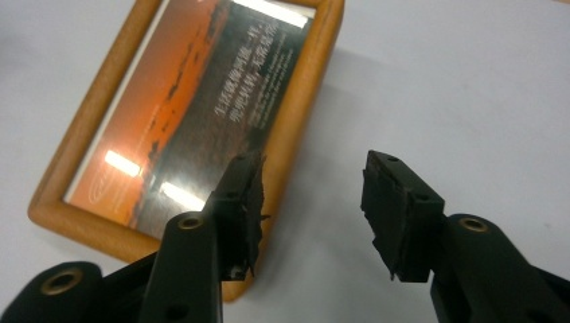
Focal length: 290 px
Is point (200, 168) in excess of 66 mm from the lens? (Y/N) Y
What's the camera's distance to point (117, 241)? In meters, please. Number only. 0.137
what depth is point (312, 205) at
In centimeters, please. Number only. 16.6
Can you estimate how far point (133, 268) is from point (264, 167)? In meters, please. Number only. 0.077
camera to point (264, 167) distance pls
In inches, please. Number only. 5.4
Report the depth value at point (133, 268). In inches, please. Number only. 2.7
